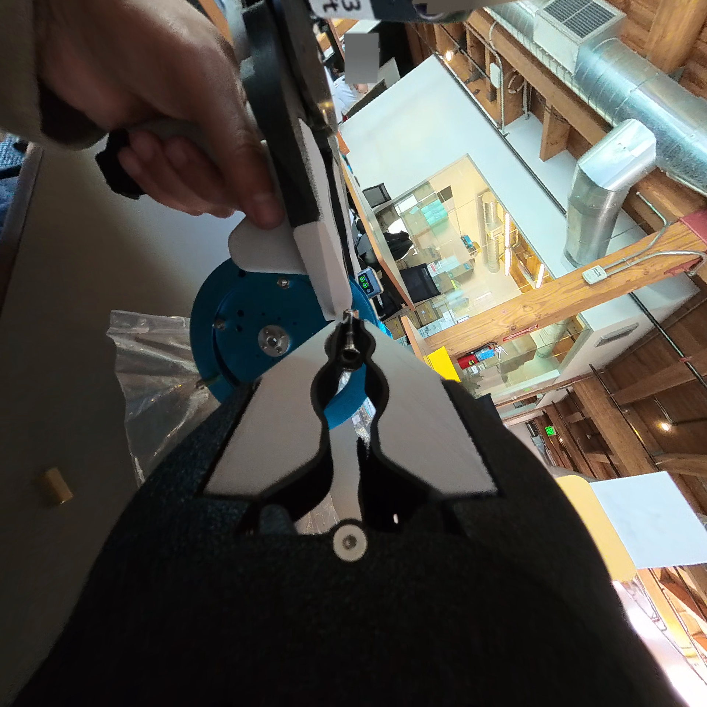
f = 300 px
<question>What's the camera's distance to the loose brass standoff located at column 57, row 488?</question>
<answer>The loose brass standoff located at column 57, row 488 appears at a camera distance of 5.0 inches.</answer>
<question>Looking at this photo, what's the depth of the small metal cross wrench located at column 349, row 344?</question>
<answer>Seen from the camera, the small metal cross wrench located at column 349, row 344 lies at a depth of 5.1 inches.</answer>
<question>Range to the surface at column 468, row 379?</question>
<answer>The surface at column 468, row 379 appears at a camera distance of 177.9 inches.</answer>
<question>I want the one farther from the camera, the surface at column 604, row 108 or the surface at column 519, row 43.</question>
<answer>Given the surface at column 604, row 108 and the surface at column 519, row 43, the farther one from the lens is the surface at column 519, row 43.</answer>
<question>Which one is closer to the lens, the surface at column 97, row 279 or the surface at column 626, row 489, in this image?</question>
<answer>Of the surface at column 97, row 279 and the surface at column 626, row 489, the lower depth value goes to the surface at column 97, row 279.</answer>
<question>How far does the camera sit from the surface at column 485, row 469?</question>
<answer>The surface at column 485, row 469 has a depth from the camera of 2.7 inches.</answer>
